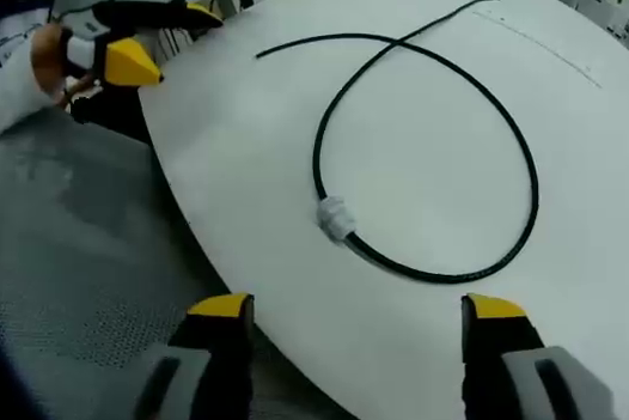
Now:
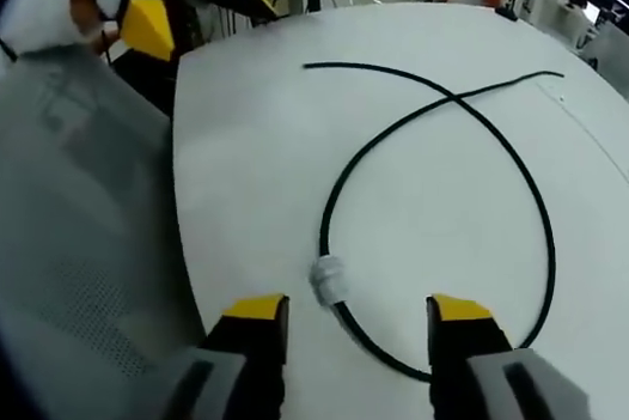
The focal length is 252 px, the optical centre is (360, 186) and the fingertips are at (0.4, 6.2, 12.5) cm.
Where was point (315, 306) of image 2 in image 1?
[328, 244]
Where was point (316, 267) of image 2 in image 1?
[320, 211]
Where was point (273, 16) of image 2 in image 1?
[217, 22]
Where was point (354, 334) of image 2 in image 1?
[371, 257]
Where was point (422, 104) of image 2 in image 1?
[371, 55]
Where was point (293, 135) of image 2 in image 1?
[265, 116]
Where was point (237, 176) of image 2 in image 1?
[227, 166]
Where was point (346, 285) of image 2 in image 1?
[351, 216]
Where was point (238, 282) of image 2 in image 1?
[257, 250]
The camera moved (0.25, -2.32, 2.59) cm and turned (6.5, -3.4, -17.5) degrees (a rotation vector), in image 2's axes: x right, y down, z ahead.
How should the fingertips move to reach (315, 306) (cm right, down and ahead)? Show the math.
Match in image 1: (328, 244)
Lens distortion: too large to triangulate
Estimated depth ~ 15.6 cm
Right of the camera ~ -3.1 cm
Down from the camera ~ 8.2 cm
From the fingertips = (right, down, depth) - fingertips = (-3.1, 8.2, 15.6) - (0.4, 6.2, 12.5) = (-3.5, 2.0, 3.1) cm
Would the fingertips close on that exact spot? no
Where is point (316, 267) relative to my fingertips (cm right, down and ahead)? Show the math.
Match in image 1: (320, 211)
Lens distortion: too large to triangulate
Estimated depth ~ 16.1 cm
Right of the camera ~ -3.0 cm
Down from the camera ~ 5.4 cm
From the fingertips = (right, down, depth) - fingertips = (-3.0, 5.4, 16.1) - (0.4, 6.2, 12.5) = (-3.4, -0.8, 3.6) cm
Would the fingertips close on that exact spot? no
